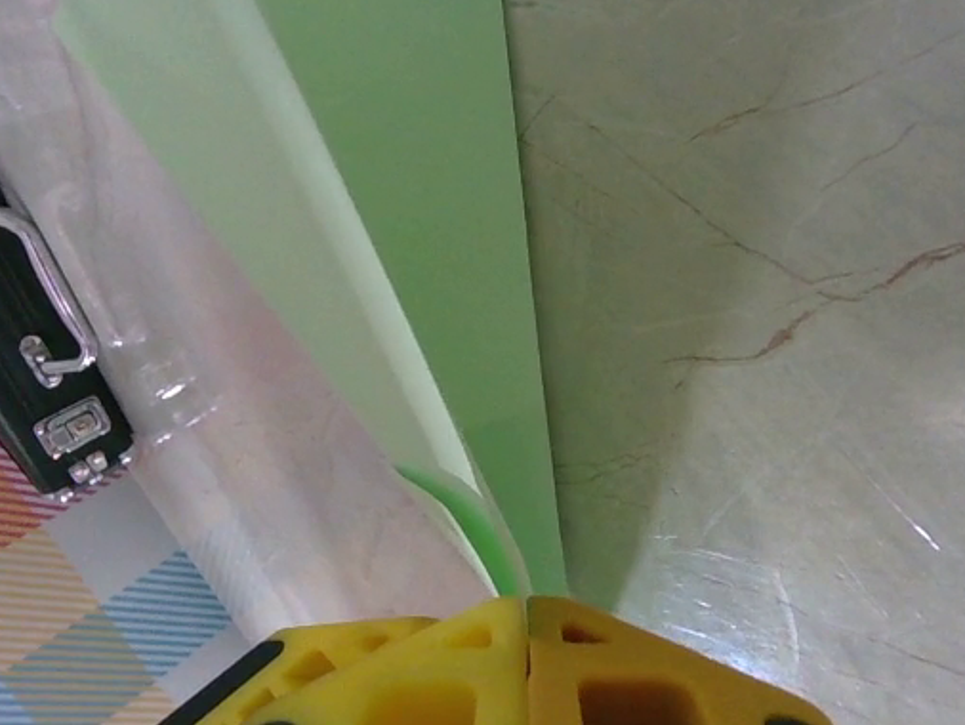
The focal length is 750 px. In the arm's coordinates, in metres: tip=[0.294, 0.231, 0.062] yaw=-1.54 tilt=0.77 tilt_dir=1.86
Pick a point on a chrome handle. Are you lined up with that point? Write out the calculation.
Chrome handle: pixel (4, 220)
Going straight down, the gripper lands at: (740, 433)
Error right in the picture ≈ -0.412 m
Error up in the picture ≈ -0.088 m (as if seen from straight overhead; perspective puts the point's pixel above the landing spot)
Picture right, in the arm's axes = (cos(yaw), sin(yaw)) = (cos(-1.54), sin(-1.54)) = (0.031, -1.000)
Picture up, in the arm's axes = (-sin(yaw), cos(yaw)) = (1.000, 0.031)
Move = error right × picture right + error up × picture up = -0.412 × (0.031, -1.000) + (-0.088) × (1.000, 0.031) = (-0.101, 0.409) m
Target = tip + move = (0.294, 0.231) + (-0.101, 0.409) = (0.193, 0.640) m
Length of the move = √((-0.101)² + 0.409²) = 0.421 m
Lined up (within 0.02 m)? 0.421 ≥ 0.02, so no
